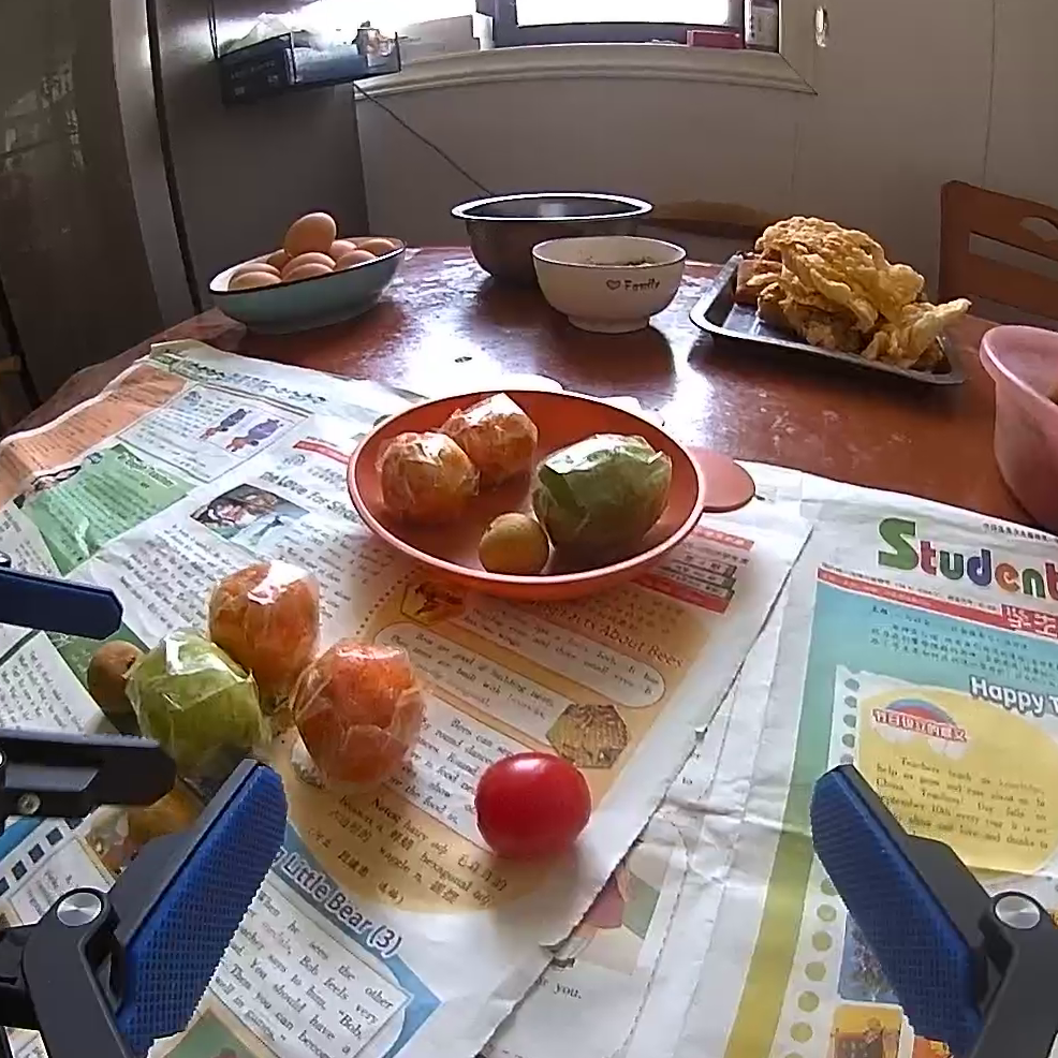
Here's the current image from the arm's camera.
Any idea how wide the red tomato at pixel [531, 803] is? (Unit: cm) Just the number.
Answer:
3.0
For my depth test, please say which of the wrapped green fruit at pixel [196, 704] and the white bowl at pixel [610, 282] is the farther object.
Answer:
white bowl
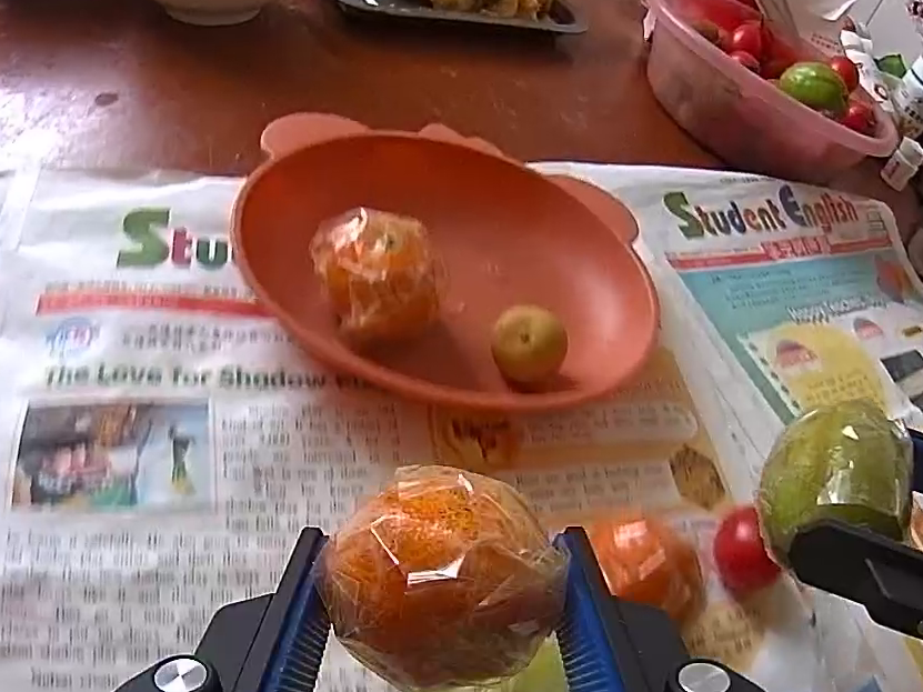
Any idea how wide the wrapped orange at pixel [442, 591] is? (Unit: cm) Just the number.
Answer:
3.8
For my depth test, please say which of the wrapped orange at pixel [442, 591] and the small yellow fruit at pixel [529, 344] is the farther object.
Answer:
small yellow fruit
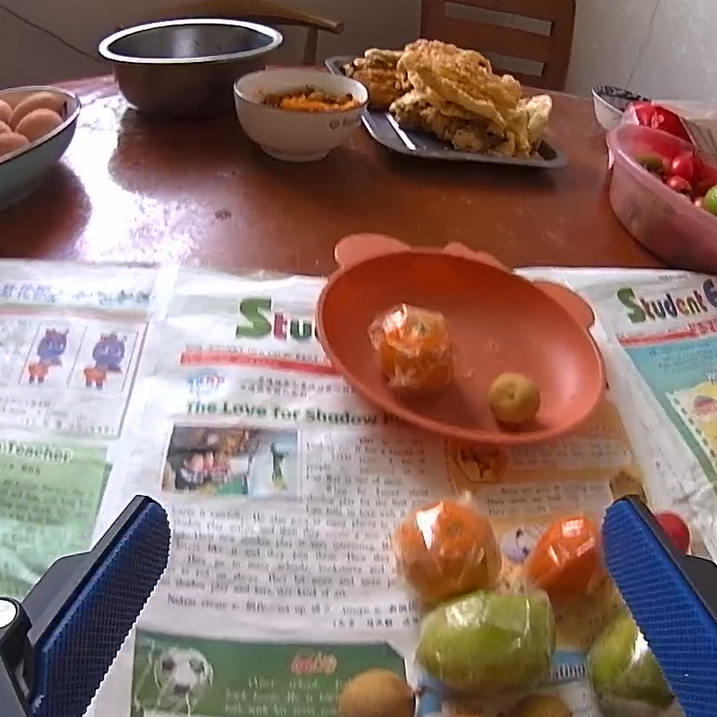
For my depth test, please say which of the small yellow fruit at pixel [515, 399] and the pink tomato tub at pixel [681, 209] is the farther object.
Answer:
pink tomato tub
